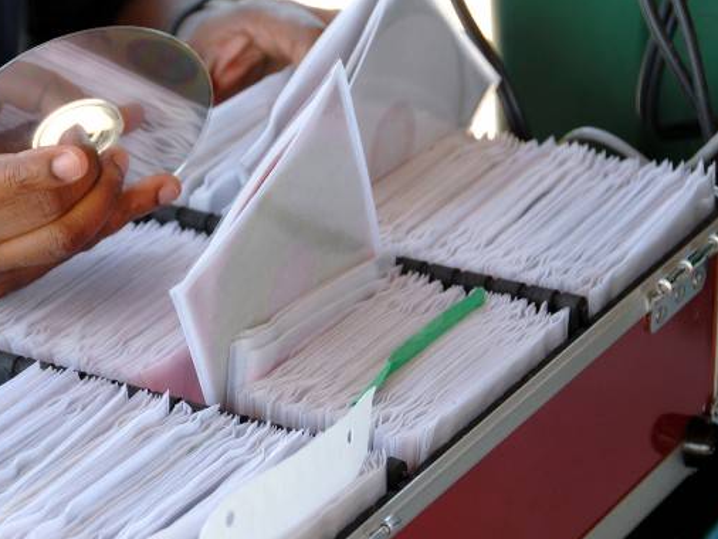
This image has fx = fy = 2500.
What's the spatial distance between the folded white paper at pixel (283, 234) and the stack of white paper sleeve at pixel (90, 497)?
0.155 meters
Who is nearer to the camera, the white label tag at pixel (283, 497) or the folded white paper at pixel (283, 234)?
the white label tag
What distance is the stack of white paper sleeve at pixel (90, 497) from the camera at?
0.899 meters
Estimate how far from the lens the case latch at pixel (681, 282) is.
1.095 meters
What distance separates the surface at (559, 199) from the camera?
1.137 meters
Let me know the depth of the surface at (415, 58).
1.185 meters
